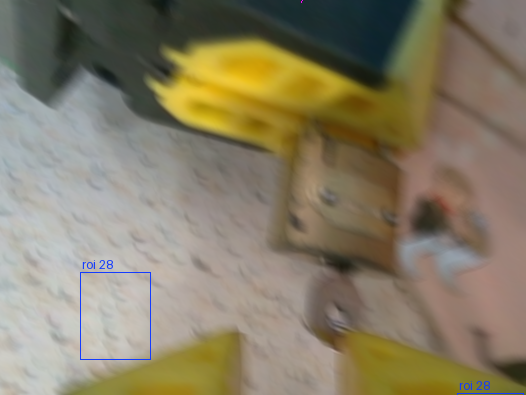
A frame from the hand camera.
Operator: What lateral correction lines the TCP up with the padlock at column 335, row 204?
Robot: 0.9 centimeters to the right.
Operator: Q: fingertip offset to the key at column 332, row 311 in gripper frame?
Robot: 0.9 centimeters to the right, then 0.6 centimeters up, then 0.6 centimeters forward.
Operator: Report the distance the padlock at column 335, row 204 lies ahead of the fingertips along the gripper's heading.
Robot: 1.4 centimeters.
